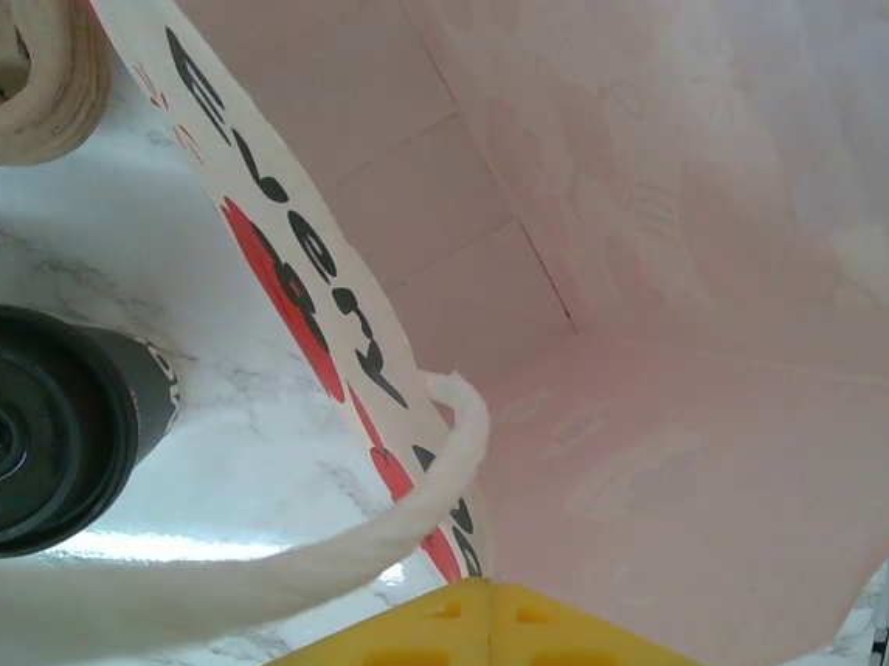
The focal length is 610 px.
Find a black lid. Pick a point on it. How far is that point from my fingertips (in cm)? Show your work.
Where the fingertips would meet: at (489, 613), depth ≈ 9.3 cm
Black lid: at (53, 415), depth ≈ 20.2 cm
Ahead = object depth − fingertip depth = 20.2 − 9.3 = 10.9 cm
Right of the fingertips ≈ -14.5 cm
Down from the fingertips ≈ -2.3 cm
Distance = √(ahead² + right² + down²) = √(10.9² + (-14.5)² + (-2.3)²) = 18.3 cm
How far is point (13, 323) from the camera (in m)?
0.205
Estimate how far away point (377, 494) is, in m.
0.346
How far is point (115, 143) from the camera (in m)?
0.304
